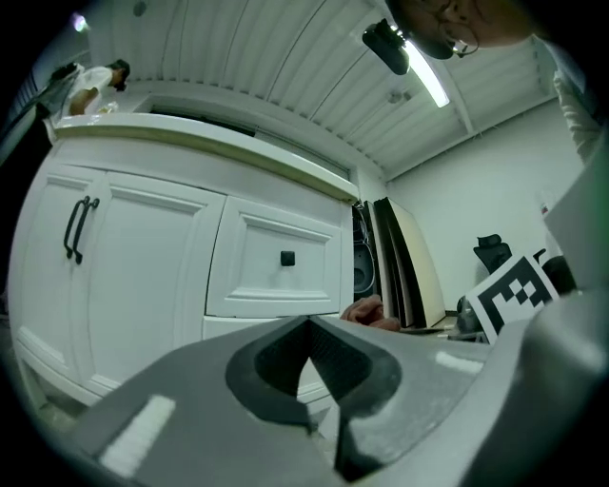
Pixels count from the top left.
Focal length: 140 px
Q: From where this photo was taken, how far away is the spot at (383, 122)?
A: In camera coordinates, the spot at (383, 122) has a depth of 65.0in.
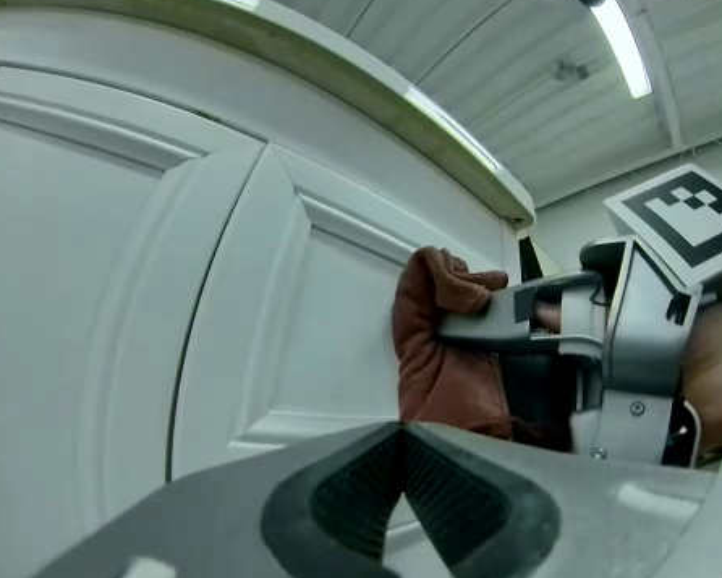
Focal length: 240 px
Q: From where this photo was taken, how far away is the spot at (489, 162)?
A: In camera coordinates, the spot at (489, 162) has a depth of 10.3in.
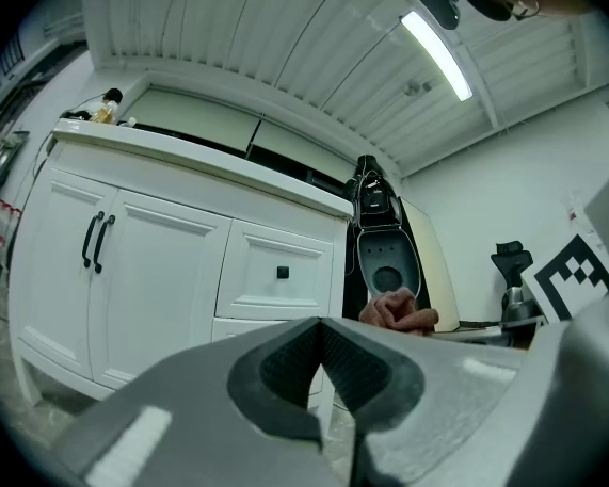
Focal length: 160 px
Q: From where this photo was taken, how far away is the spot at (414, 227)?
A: In camera coordinates, the spot at (414, 227) has a depth of 68.6in.
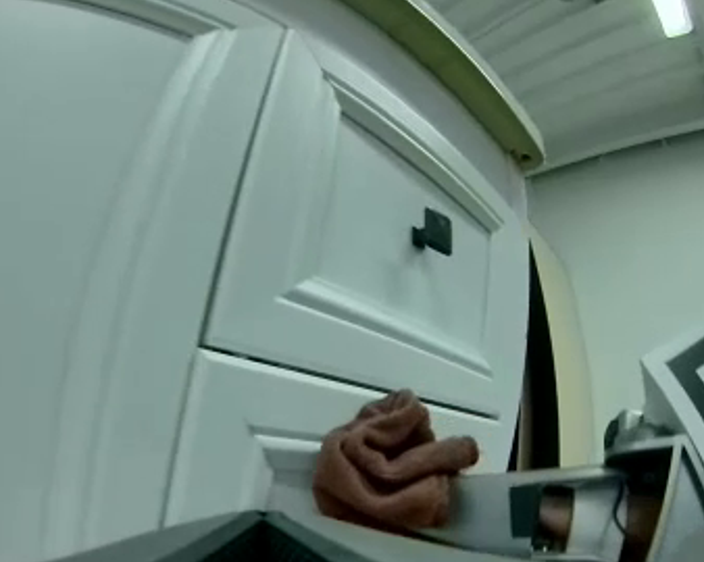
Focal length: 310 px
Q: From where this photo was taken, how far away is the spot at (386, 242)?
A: In camera coordinates, the spot at (386, 242) has a depth of 9.0in.
